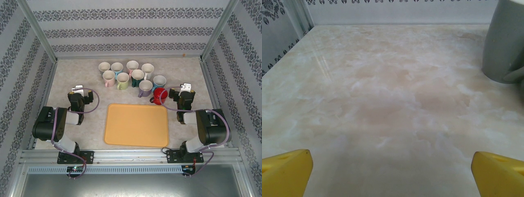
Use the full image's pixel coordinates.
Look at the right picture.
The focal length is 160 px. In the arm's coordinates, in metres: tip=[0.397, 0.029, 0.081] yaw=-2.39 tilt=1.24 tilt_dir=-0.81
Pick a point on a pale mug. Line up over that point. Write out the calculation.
Pale mug: at (503, 41)
Spot straight below the gripper: (393, 192)
Error right in the image ≈ 0.129 m
Error up in the image ≈ 0.138 m
Image right, in the arm's axes = (cos(yaw), sin(yaw)) = (cos(-2.39), sin(-2.39)) = (-0.731, -0.683)
Image up, in the arm's axes = (-sin(yaw), cos(yaw)) = (0.683, -0.731)
Move = error right * image right + error up * image up = 0.129 * (-0.731, -0.683) + 0.138 * (0.683, -0.731) = (0.000, -0.189) m
New position = tip + move = (0.397, 0.029) + (0.000, -0.189) = (0.397, -0.160) m
Distance to move = sqrt(0.000^2 + (-0.189)^2) = 0.189 m
Lined up before the move (within 0.02 m)? 0.189 >= 0.02, so no
